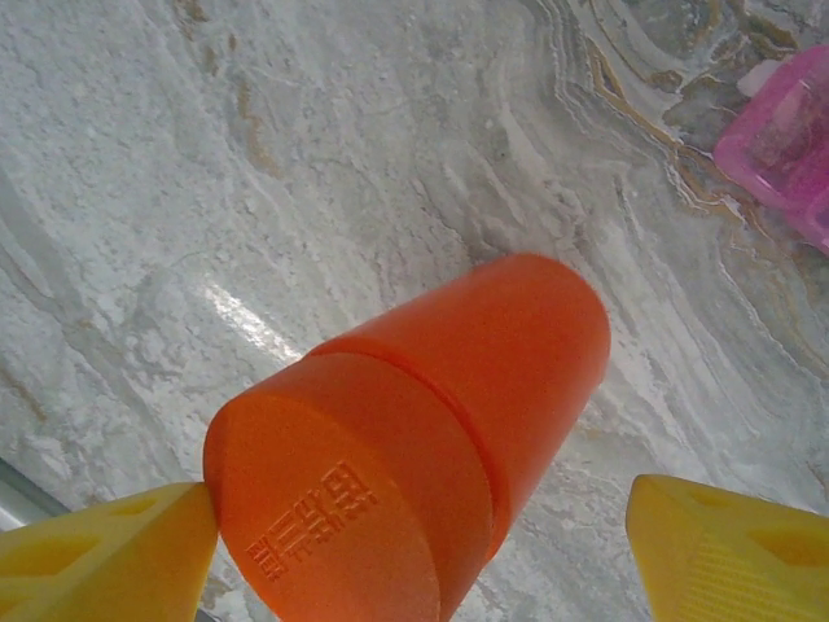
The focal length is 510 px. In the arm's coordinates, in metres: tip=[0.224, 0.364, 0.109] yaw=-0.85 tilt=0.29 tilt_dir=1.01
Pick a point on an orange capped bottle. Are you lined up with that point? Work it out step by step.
Orange capped bottle: at (428, 441)
Spot straight below the gripper: (422, 503)
Error right in the picture ≈ 0.002 m
Error up in the picture ≈ 0.016 m
Picture right, in the arm's axes = (cos(yaw), sin(yaw)) = (cos(-0.85), sin(-0.85)) = (0.660, -0.751)
Picture up, in the arm's axes = (-sin(yaw), cos(yaw)) = (0.751, 0.660)
Move = error right · picture right + error up · picture up = 0.002 · (0.660, -0.751) + 0.016 · (0.751, 0.660) = (0.013, 0.009) m
Goal = tip + move = (0.224, 0.364) + (0.013, 0.009) = (0.237, 0.373) m
Distance to move = √(0.013² + 0.009²) = 0.016 m
Lined up (within 0.02 m)? 0.016 < 0.02, so yes
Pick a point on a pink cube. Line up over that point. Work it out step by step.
Pink cube: at (784, 136)
Spot straight below the gripper: (422, 503)
Error right in the picture ≈ 0.110 m
Error up in the picture ≈ 0.077 m
Picture right, in the arm's axes = (cos(yaw), sin(yaw)) = (cos(-0.85), sin(-0.85)) = (0.660, -0.751)
Picture up, in the arm's axes = (-sin(yaw), cos(yaw)) = (0.751, 0.660)
Move = error right · picture right + error up · picture up = 0.110 · (0.660, -0.751) + 0.077 · (0.751, 0.660) = (0.130, -0.032) m
Goal = tip + move = (0.224, 0.364) + (0.130, -0.032) = (0.354, 0.332) m
Distance to move = √(0.130² + (-0.032)²) = 0.134 m
Lined up before the move (within 0.02 m)? 0.134 ≥ 0.02, so no
